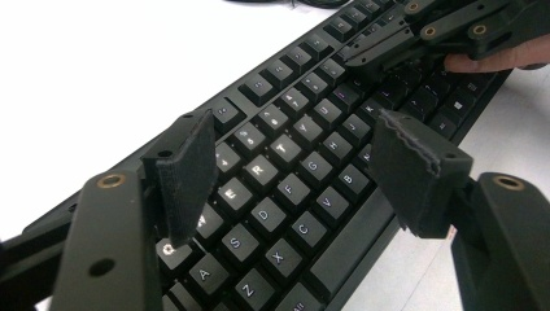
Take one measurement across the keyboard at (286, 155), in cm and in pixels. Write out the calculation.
Actual size ≈ 12.7 cm
Edges: (209, 100), (394, 232)
Size in the image = √((394 − 209)² + (232 − 100)²) = 227 px
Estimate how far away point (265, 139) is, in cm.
15.6
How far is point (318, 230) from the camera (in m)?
0.139
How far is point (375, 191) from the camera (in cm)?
15.3
